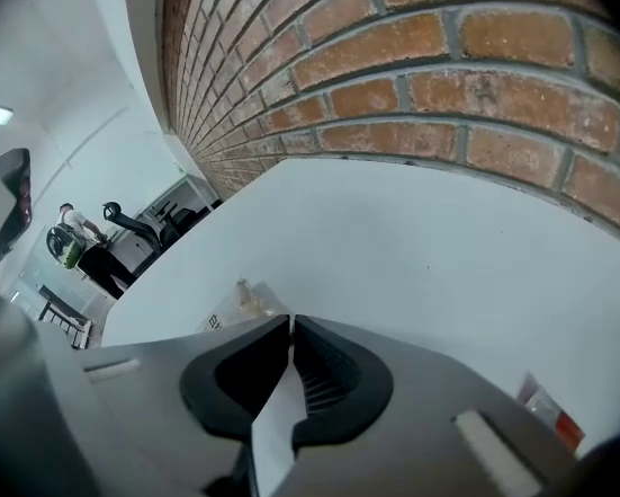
### How much larger is the depth of point [294, 240] than that of point [361, 326]?
[a] 17 cm [b] 36 cm [c] 8 cm
c

### Which sits closer to the camera, point [313, 287] or point [343, 189], in this frame?
[a] point [343, 189] [b] point [313, 287]
b

### What distance separates point [323, 90] from the camera?
[a] 35 cm [b] 20 cm
b

### Let me know the depth of point [322, 134].
[a] 27 cm [b] 13 cm [c] 6 cm
a

### the depth at point [414, 267]?
[a] 6 cm [b] 47 cm [c] 24 cm [d] 12 cm
d

### What's the 3D distance point [414, 267] to point [294, 240]?
[a] 12 cm [b] 8 cm
a

